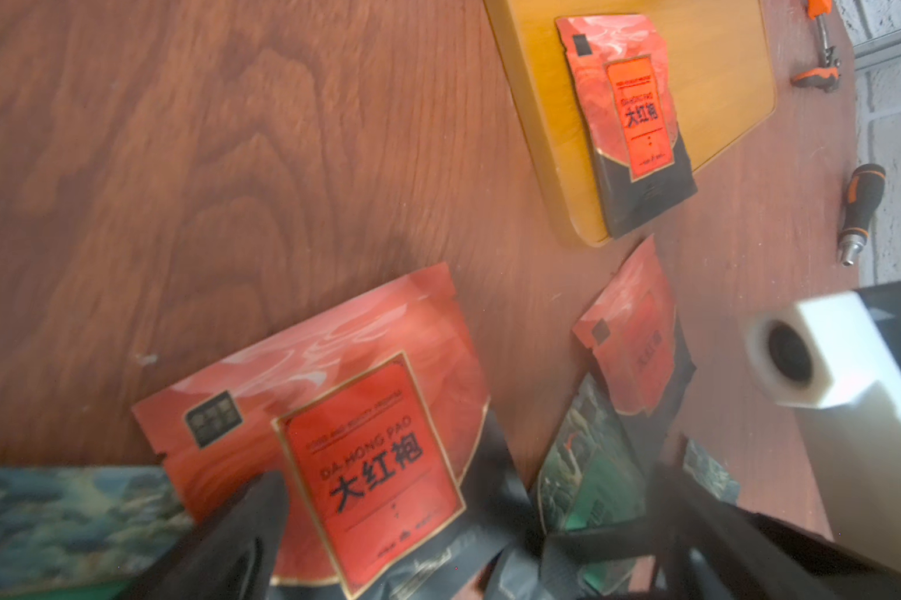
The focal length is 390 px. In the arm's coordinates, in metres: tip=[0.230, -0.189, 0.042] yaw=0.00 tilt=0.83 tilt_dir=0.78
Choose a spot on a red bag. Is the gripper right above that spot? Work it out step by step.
Red bag: at (366, 446)
Where the gripper would land: (411, 445)
Offset right in the picture ≈ -0.014 m
Offset up in the picture ≈ 0.003 m
Picture right, in the arm's axes = (cos(yaw), sin(yaw)) = (cos(0.00), sin(0.00)) = (1.000, 0.000)
Picture up, in the arm's axes = (-sin(yaw), cos(yaw)) = (0.000, 1.000)
Move = offset right × picture right + offset up × picture up = -0.014 × (1.000, 0.000) + 0.003 × (0.000, 1.000) = (-0.014, 0.003) m
New position = tip + move = (0.230, -0.189) + (-0.014, 0.003) = (0.216, -0.186) m
Distance to move = √((-0.014)² + 0.003²) = 0.014 m
Lined up (within 0.02 m)? 0.014 < 0.02, so yes
